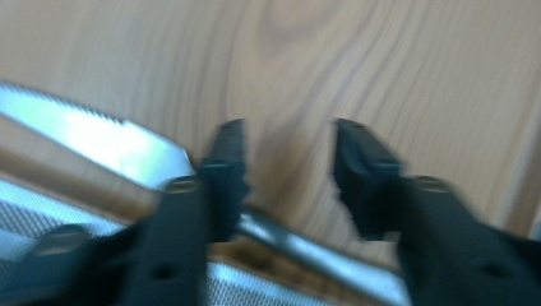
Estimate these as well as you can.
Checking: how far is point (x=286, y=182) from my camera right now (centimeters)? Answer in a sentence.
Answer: Point (x=286, y=182) is at a depth of 12.9 centimeters.
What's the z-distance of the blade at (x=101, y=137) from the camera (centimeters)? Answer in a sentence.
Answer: The range from the camera to the blade at (x=101, y=137) is 11.8 centimeters.
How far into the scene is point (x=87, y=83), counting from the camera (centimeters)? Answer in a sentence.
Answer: Relative to the camera, point (x=87, y=83) sits at a depth of 11.8 centimeters.
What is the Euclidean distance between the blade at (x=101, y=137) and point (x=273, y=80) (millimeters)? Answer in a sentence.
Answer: The distance of the blade at (x=101, y=137) from point (x=273, y=80) is about 79 millimeters.
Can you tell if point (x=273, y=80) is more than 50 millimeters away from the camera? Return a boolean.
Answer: True
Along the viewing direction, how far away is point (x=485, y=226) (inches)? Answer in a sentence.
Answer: From the lens, point (x=485, y=226) is about 2.4 inches away.
